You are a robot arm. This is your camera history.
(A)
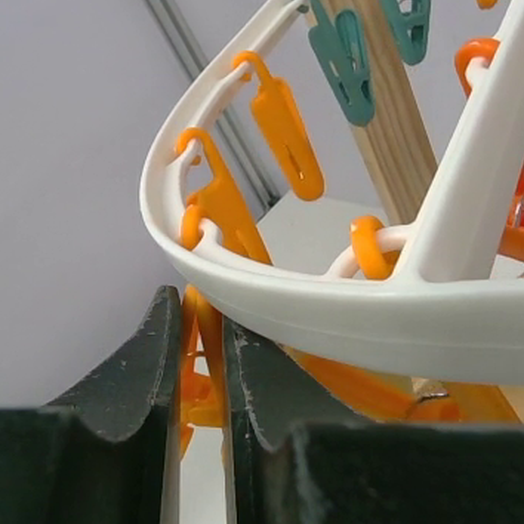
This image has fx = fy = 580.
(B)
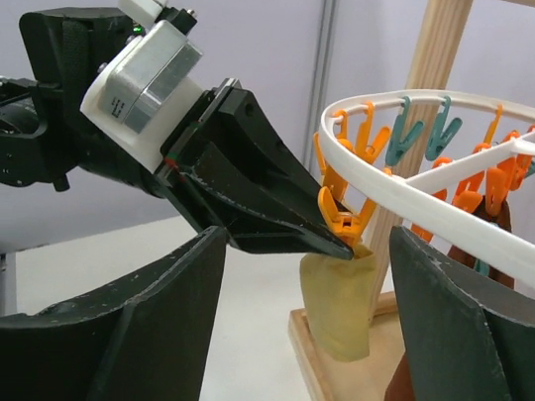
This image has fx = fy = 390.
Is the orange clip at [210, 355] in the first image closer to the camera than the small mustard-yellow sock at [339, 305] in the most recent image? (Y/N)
Y

